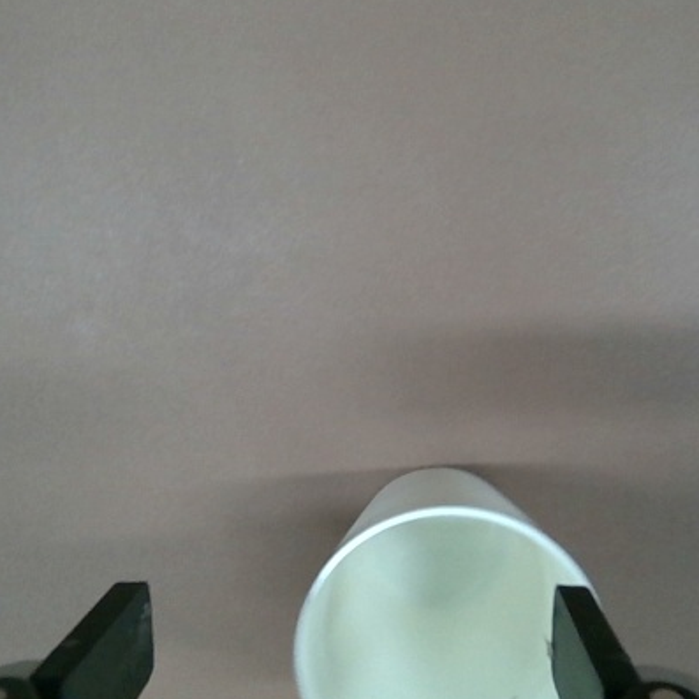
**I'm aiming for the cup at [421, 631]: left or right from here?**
Right

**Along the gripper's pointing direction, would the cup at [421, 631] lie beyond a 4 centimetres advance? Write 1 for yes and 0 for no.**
1

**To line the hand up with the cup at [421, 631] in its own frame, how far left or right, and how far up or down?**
2.0 centimetres right and 3.7 centimetres down

